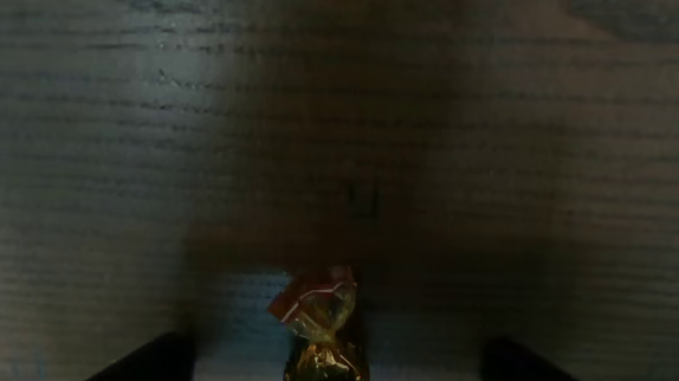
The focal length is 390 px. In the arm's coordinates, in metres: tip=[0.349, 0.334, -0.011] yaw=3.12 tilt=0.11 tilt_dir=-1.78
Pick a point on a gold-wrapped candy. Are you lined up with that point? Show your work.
Gold-wrapped candy: at (322, 360)
Where the gripper would land: (342, 335)
Offset right in the picture ≈ -0.005 m
Offset up in the picture ≈ 0.008 m (measured parallel to the ground, though from here the point appears below the landing spot)
Picture right, in the arm's axes = (cos(yaw), sin(yaw)) = (cos(3.12), sin(3.12)) = (-1.000, 0.022)
Picture up, in the arm's axes = (-sin(yaw), cos(yaw)) = (-0.022, -1.000)
Move = offset right · picture right + offset up · picture up = -0.005 · (-1.000, 0.022) + 0.008 · (-0.022, -1.000) = (0.005, -0.008) m
Goal = tip + move = (0.349, 0.334) + (0.005, -0.008) = (0.354, 0.326) m
Distance to move = √(0.005² + (-0.008)²) = 0.009 m
Lined up (within 0.02 m)? 0.009 < 0.02, so yes
